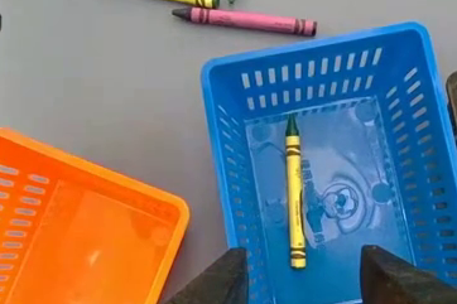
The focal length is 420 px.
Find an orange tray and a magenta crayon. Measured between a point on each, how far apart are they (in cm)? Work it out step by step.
Orange tray: pixel (42, 279), depth ≈ 25.2 cm
Magenta crayon: pixel (288, 25), depth ≈ 25.4 cm
Gap in the image plane ≈ 21.7 cm
Depth gap = 25.4 - 25.2 = 0.2 cm
Total distance = sqrt(gap in the image plane^2 + depth gap^2) = sqrt(21.7^2 + 0.2^2) = 21.7 cm
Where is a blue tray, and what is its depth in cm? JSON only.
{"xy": [354, 81], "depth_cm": 23.5}
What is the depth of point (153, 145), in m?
0.259
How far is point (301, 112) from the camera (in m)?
0.254
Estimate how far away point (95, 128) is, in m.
0.261
